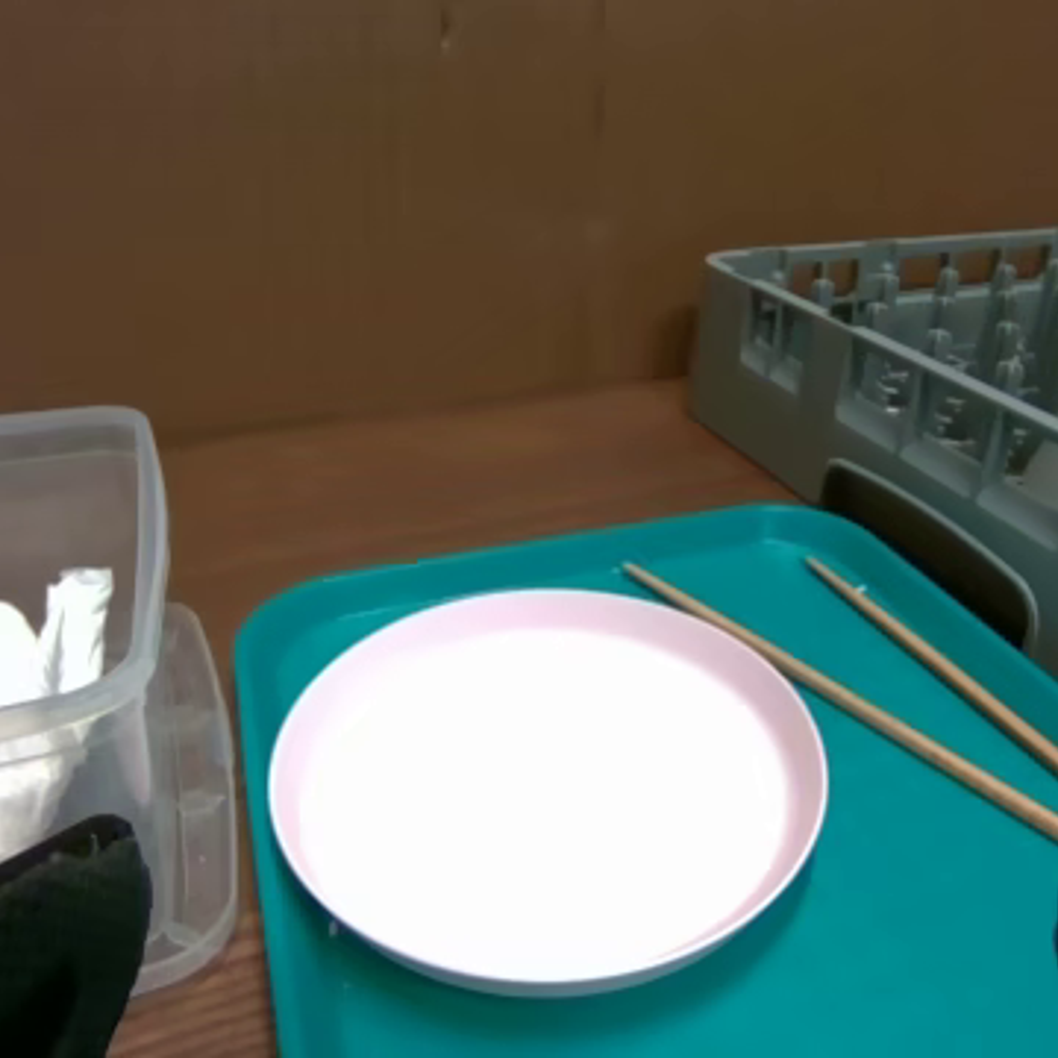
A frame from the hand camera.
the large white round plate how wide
Somewhere near 0.181 metres.
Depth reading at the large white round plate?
Approximately 0.336 metres.
